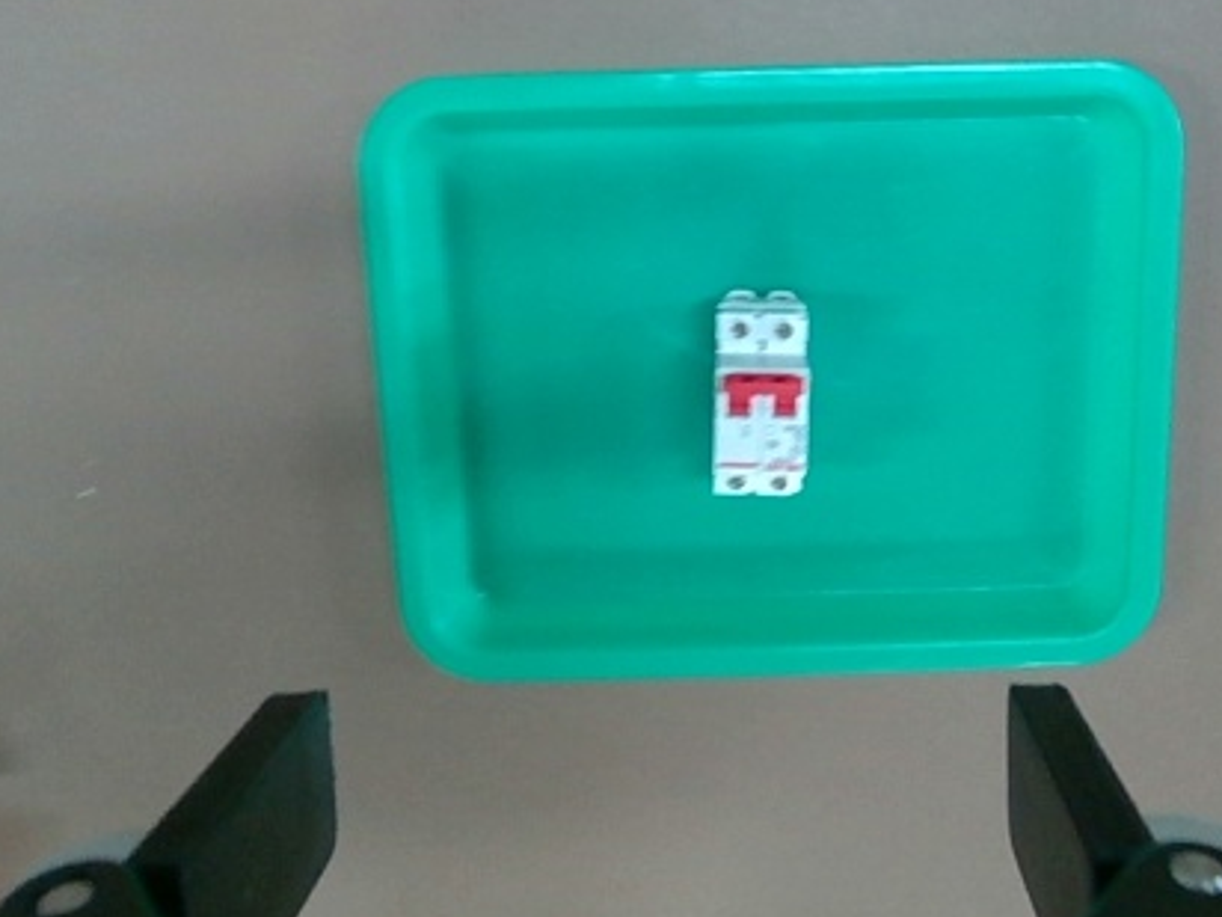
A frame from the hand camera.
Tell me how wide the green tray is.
0.333 m

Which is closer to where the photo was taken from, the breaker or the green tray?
The breaker

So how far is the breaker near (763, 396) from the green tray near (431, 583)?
0.183 m

